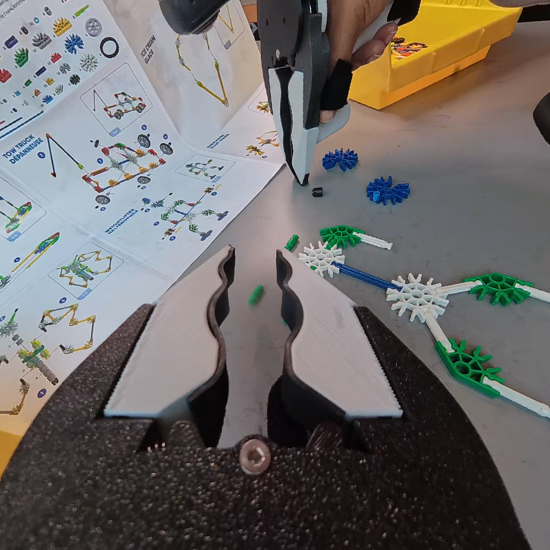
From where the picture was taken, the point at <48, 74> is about 261 millimeters away.
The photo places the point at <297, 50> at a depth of 215 millimeters.
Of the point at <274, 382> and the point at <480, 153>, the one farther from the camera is the point at <480, 153>.
